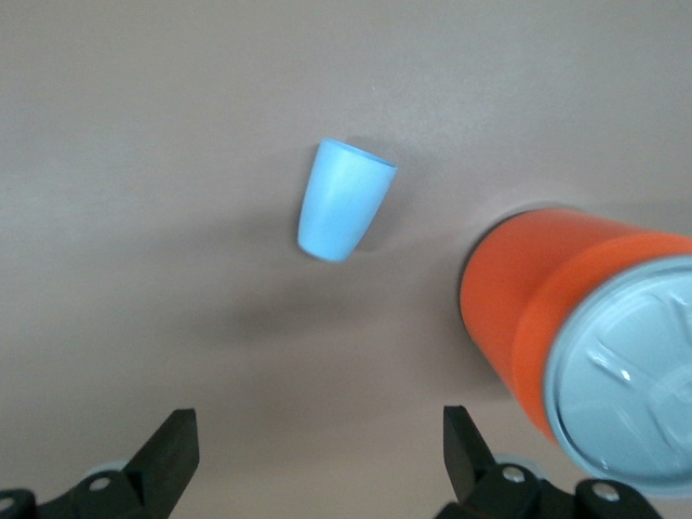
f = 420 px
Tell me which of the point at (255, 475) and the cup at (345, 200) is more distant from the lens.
The point at (255, 475)

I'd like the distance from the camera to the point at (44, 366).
49.7 cm

